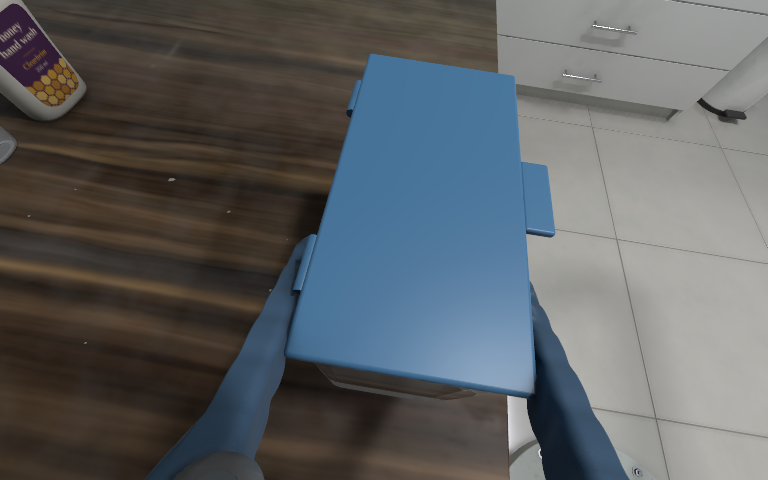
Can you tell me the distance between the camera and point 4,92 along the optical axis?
0.315 meters

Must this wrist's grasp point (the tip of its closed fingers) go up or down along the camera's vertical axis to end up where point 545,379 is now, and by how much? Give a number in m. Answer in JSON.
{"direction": "down", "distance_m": 0.024}

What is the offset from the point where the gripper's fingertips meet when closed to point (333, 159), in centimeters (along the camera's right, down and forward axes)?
(-6.8, -10.9, 17.7)

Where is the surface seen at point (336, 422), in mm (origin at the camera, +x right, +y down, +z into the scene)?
(-35, 133, 237)

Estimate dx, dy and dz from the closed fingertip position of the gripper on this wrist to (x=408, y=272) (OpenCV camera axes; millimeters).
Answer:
(-4, -9, -50)

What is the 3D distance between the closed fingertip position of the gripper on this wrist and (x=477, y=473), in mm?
161

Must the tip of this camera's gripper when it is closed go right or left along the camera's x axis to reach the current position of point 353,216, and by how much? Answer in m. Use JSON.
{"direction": "left", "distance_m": 0.026}

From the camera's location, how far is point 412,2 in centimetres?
51.1

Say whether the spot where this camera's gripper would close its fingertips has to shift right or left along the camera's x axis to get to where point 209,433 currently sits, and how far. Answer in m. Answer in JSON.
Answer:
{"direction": "left", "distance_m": 0.052}

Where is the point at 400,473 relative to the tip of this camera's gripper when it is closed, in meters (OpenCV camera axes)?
(-0.002, 0.141, 0.050)

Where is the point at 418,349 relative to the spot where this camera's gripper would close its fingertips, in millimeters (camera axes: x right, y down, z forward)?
(-2, 16, -63)

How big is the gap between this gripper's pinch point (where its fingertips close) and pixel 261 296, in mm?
158

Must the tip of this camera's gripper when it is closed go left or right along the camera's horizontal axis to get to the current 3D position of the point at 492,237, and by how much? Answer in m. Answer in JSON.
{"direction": "right", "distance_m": 0.032}

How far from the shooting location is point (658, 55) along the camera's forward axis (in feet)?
4.258

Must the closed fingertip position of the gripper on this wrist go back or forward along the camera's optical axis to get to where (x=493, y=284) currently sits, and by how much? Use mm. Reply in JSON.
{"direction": "back", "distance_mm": 50}

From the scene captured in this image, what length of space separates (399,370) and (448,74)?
0.161 m

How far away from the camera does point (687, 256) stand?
3.982ft

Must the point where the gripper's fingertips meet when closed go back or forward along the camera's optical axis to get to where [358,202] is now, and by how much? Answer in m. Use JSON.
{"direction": "back", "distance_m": 0.036}

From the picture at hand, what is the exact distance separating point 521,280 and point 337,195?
8.3 cm

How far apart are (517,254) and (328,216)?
79mm
